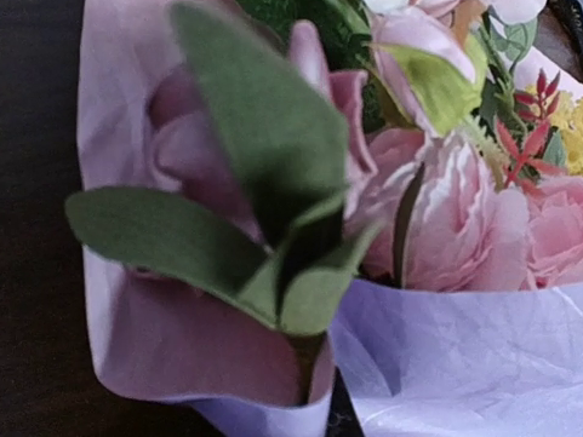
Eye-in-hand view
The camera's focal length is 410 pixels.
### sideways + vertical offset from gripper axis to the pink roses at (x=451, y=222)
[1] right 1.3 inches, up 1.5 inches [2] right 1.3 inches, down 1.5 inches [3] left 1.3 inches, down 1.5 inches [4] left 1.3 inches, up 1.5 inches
[1] right 1.3 inches, up 1.5 inches

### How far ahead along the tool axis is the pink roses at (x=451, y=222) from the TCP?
0.6 inches

